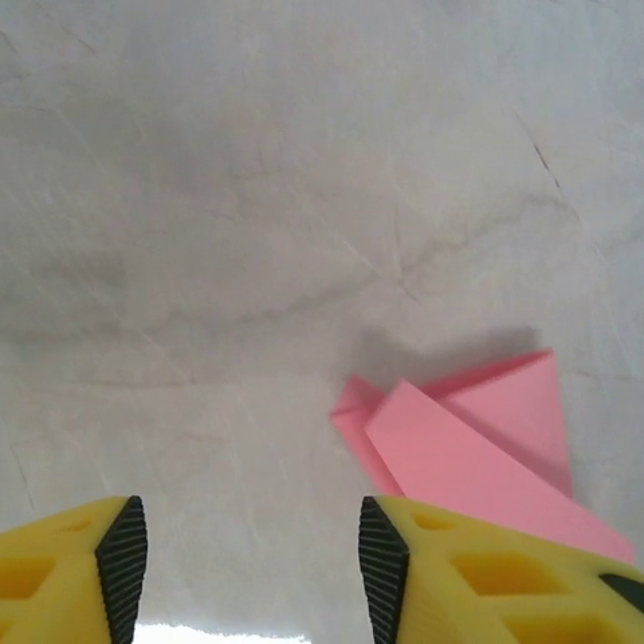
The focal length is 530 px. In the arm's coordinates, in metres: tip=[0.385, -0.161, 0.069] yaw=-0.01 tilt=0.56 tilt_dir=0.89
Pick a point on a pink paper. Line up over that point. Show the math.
Pink paper: pixel (447, 466)
Going straight down, the gripper lands at: (181, 451)
Offset right in the image ≈ 0.076 m
Offset up in the image ≈ -0.008 m
Image right, in the arm's axes = (cos(yaw), sin(yaw)) = (cos(-0.01), sin(-0.01)) = (1.000, -0.010)
Image up, in the arm's axes = (-sin(yaw), cos(yaw)) = (0.010, 1.000)
Move = offset right × image right + offset up × image up = 0.076 × (1.000, -0.010) + (-0.008) × (0.010, 1.000) = (0.076, -0.009) m
Goal = tip + move = (0.385, -0.161) + (0.076, -0.009) = (0.461, -0.170) m
Length of the move = √(0.076² + (-0.009)²) = 0.077 m
Already lined up (within 0.02 m)? 0.077 ≥ 0.02, so no
